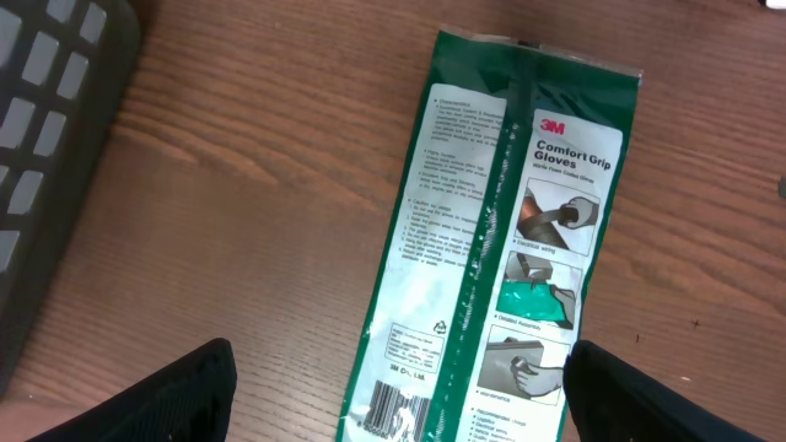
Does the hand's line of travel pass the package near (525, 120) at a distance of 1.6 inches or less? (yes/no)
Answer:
no
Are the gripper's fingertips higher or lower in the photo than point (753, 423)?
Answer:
higher
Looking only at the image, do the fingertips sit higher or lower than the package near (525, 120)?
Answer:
lower
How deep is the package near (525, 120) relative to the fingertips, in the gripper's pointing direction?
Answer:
7 inches
